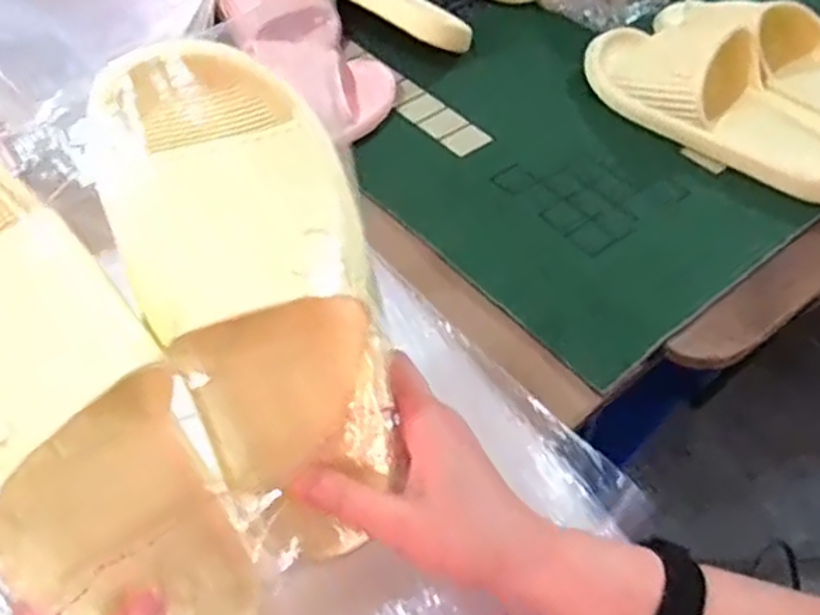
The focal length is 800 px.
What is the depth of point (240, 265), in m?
0.331
